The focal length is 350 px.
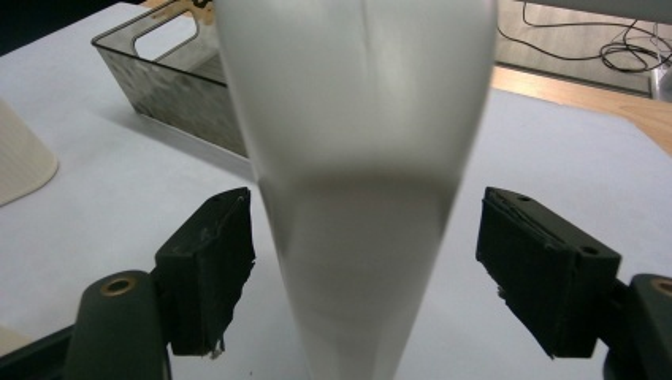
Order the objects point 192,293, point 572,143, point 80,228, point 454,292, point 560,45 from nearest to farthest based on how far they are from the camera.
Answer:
point 192,293
point 454,292
point 80,228
point 572,143
point 560,45

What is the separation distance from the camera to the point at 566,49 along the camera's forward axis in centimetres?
158.9

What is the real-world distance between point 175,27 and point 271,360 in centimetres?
46.9

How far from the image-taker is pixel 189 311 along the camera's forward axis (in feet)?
0.223

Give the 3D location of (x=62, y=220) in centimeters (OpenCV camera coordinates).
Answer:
(-21.6, 2.5, 27.1)

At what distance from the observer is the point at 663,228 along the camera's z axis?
0.250 meters

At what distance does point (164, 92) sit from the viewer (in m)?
0.298

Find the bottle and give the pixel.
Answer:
[357, 197]

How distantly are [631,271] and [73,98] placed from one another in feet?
1.752

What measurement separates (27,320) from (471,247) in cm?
29.9

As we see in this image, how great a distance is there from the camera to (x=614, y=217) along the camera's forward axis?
25.7 centimetres

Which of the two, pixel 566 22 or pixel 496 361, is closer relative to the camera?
pixel 496 361

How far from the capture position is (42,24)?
1.716 ft

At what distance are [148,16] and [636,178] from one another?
18.33 inches

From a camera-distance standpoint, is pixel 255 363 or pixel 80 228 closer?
pixel 255 363

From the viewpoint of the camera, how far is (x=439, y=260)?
0.784 ft

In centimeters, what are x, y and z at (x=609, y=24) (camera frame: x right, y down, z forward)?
(138.0, -83.2, 172.3)

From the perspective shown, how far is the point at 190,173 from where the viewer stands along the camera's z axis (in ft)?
0.983
